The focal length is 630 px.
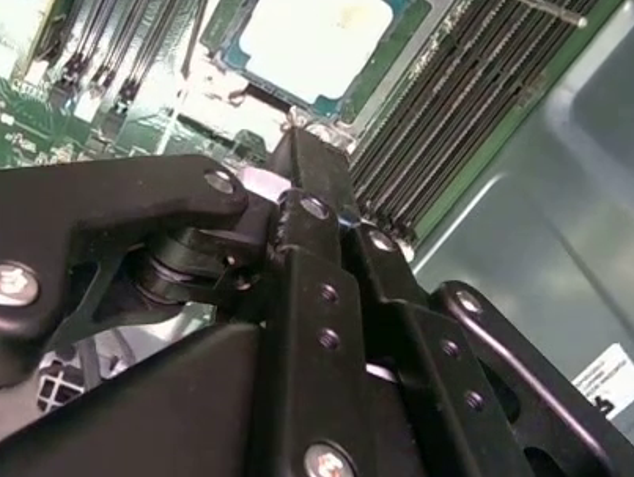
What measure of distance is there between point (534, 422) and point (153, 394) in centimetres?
6.8

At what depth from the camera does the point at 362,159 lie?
250 mm

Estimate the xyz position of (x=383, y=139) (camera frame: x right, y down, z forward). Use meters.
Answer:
(0.026, -0.039, 0.245)

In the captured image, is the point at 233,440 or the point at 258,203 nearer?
the point at 233,440

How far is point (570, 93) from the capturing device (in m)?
0.237

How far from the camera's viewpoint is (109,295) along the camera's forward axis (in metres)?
0.104

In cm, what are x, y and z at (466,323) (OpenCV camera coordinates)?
(2.7, 1.6, 11.9)

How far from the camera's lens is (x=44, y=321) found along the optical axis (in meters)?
0.068

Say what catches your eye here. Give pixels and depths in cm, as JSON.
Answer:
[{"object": "cpu", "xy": [321, 19], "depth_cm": 21.2}]

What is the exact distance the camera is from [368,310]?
113 millimetres

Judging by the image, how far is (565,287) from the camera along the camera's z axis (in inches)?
7.83

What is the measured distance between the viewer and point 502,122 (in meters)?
0.248

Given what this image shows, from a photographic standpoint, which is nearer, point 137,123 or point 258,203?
point 258,203

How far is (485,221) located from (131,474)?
20.8cm

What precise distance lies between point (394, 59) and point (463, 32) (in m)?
0.026

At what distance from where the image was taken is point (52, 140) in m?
0.237

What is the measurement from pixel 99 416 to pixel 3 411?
0.012 metres

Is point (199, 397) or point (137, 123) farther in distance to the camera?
point (137, 123)
